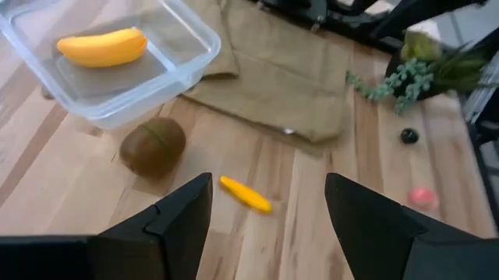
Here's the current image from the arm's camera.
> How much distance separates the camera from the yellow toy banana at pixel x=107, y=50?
0.289 m
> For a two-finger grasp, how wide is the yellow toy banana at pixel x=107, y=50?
0.035 m
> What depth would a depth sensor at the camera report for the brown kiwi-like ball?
0.239 m
